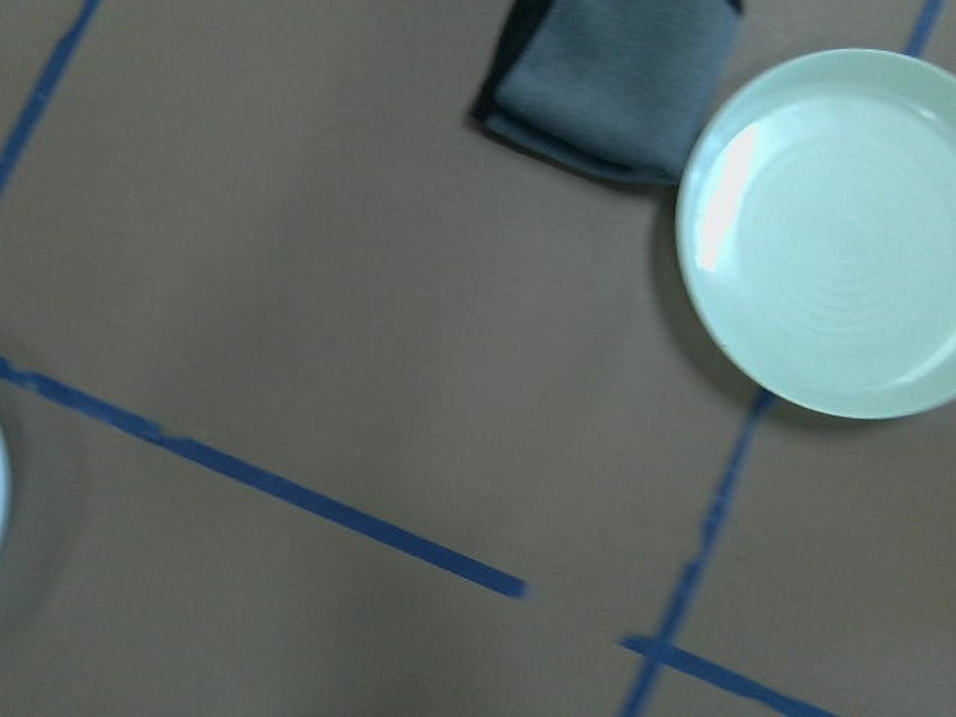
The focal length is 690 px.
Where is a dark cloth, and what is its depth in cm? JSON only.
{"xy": [613, 76], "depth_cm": 33.7}
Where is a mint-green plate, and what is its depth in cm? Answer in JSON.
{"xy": [837, 230], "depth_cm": 35.4}
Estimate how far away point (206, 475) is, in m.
0.332
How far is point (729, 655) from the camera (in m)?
0.338
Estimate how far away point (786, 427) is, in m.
0.348
